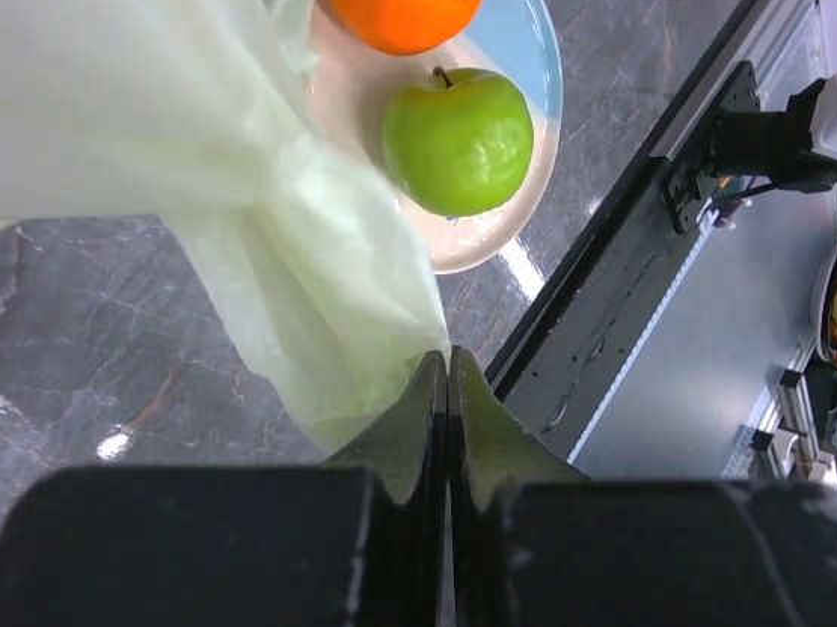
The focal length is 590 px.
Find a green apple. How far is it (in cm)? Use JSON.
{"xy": [457, 128], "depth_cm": 28.3}
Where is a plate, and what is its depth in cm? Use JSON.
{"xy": [512, 36], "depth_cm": 38.7}
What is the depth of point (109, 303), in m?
0.263
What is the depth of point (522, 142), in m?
0.301
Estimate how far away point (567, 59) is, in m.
0.441
